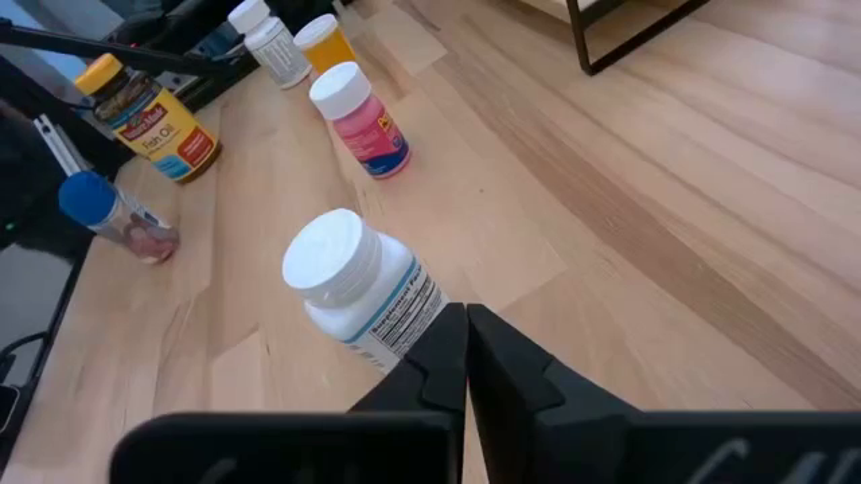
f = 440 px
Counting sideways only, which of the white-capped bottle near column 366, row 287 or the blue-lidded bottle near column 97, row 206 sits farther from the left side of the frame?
the white-capped bottle
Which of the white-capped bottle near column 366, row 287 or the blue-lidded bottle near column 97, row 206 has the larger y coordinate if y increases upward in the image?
the blue-lidded bottle
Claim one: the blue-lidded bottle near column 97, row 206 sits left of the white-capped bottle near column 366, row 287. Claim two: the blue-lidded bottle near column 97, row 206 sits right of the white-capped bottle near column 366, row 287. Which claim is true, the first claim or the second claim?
the first claim
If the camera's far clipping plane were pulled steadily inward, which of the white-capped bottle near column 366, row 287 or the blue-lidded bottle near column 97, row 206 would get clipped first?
the blue-lidded bottle
